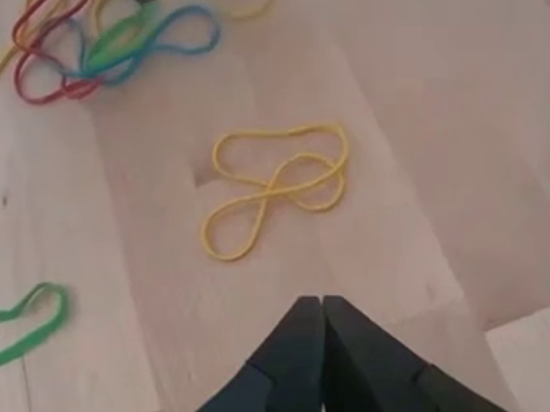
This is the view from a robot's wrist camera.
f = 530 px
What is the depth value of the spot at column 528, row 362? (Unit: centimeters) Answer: 20.0 cm.
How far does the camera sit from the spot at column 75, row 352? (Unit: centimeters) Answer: 25.1 cm.
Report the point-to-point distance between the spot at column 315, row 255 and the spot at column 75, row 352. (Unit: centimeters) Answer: 12.7 cm.
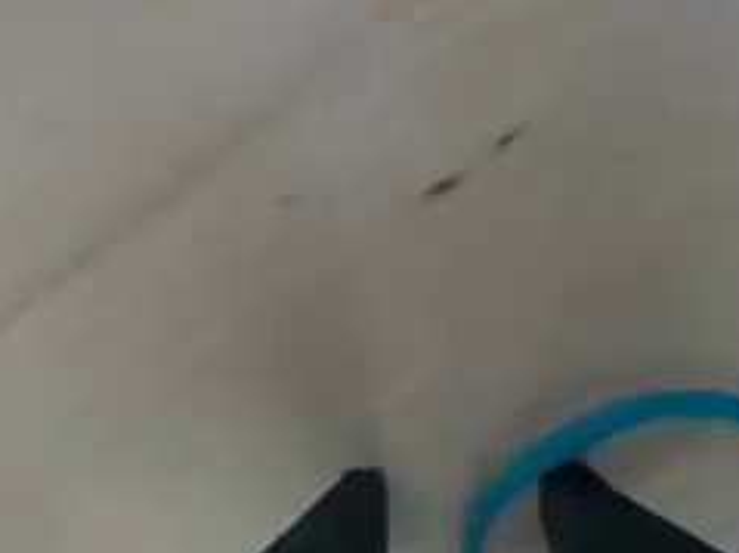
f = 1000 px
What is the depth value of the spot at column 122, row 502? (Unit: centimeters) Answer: 10.2 cm.
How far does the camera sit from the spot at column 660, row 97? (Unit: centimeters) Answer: 8.5 cm.
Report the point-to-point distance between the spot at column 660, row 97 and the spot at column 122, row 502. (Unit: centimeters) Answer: 6.5 cm.
